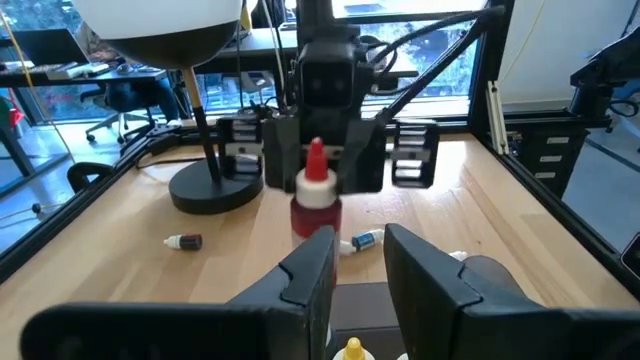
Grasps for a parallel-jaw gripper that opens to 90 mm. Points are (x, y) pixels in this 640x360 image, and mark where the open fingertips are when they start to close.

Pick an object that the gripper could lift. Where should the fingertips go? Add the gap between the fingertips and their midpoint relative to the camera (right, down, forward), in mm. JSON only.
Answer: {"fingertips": [[330, 250], [391, 237]], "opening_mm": 84, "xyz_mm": [51, 80, 426]}

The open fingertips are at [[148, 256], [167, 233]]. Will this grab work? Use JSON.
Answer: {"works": false, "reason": "misses"}

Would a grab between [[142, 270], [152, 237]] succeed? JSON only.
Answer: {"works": false, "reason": "misses"}

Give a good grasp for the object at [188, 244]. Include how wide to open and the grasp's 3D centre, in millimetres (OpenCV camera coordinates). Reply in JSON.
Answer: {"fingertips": [[179, 263], [185, 231]], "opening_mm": 66, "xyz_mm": [-189, 86, 437]}

